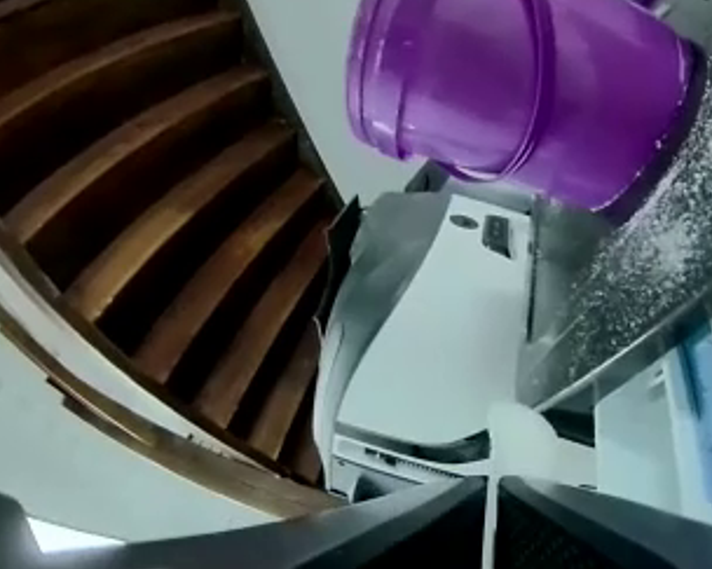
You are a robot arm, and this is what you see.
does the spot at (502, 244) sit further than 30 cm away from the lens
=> yes
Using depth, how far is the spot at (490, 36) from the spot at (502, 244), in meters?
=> ~0.436 m
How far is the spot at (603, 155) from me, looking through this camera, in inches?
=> ~5.8 in
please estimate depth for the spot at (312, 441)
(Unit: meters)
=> ~1.623 m
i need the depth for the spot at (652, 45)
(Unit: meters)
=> ~0.114 m
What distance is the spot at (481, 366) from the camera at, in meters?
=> ~0.444 m
